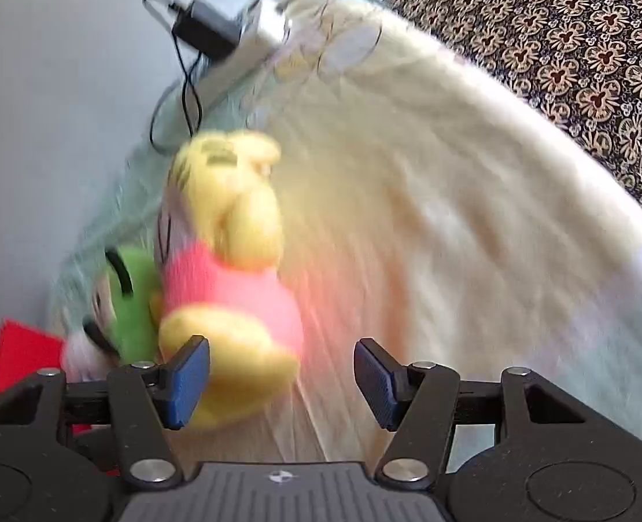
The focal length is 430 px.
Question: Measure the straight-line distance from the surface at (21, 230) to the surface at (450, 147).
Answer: around 78.7 centimetres

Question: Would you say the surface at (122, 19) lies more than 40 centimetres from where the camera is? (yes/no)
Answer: yes

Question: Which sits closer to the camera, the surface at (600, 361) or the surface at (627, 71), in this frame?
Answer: the surface at (600, 361)

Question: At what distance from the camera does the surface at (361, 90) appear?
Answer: around 28.5 centimetres

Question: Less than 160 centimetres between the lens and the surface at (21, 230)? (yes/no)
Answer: yes

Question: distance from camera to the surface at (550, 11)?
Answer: around 33.5 centimetres

